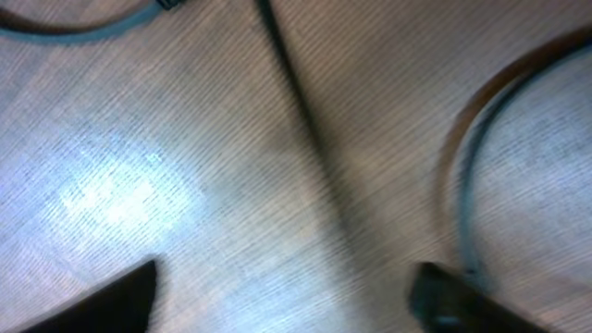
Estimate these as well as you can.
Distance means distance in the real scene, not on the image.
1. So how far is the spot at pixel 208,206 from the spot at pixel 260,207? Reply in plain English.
The distance of the spot at pixel 208,206 from the spot at pixel 260,207 is about 26 mm.
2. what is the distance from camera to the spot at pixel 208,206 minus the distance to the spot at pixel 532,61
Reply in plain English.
Measured from the camera, the spot at pixel 208,206 sits behind the spot at pixel 532,61 by 33 mm.
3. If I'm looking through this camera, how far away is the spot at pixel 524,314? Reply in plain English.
The z-distance from the camera to the spot at pixel 524,314 is 163 mm.
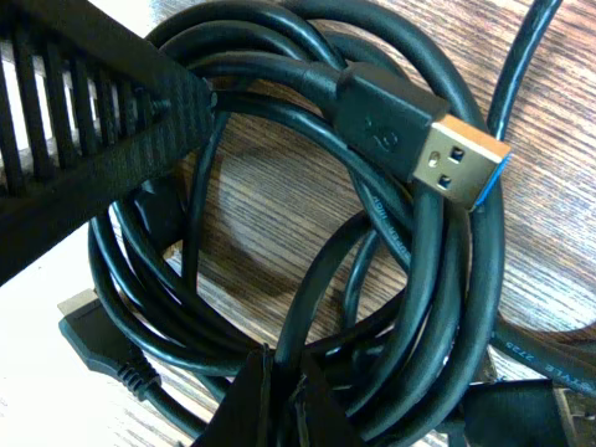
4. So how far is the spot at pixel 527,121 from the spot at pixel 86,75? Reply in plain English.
The distance of the spot at pixel 527,121 from the spot at pixel 86,75 is about 113 mm.
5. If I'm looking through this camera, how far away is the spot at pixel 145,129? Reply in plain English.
The z-distance from the camera to the spot at pixel 145,129 is 83 mm.
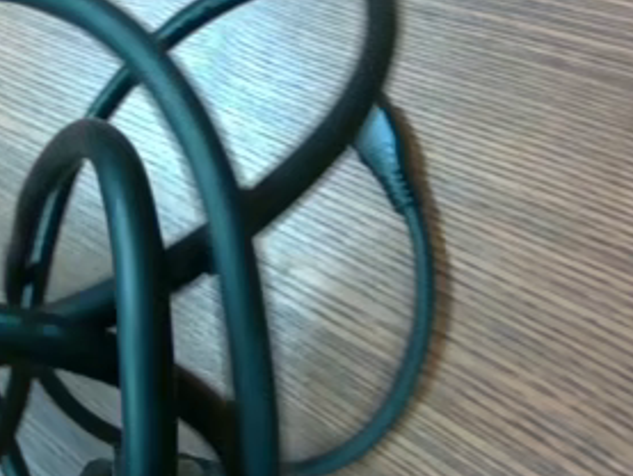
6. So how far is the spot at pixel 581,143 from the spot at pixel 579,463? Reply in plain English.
The distance of the spot at pixel 581,143 from the spot at pixel 579,463 is about 86 mm.
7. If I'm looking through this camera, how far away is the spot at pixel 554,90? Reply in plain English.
The z-distance from the camera to the spot at pixel 554,90 is 233 mm.
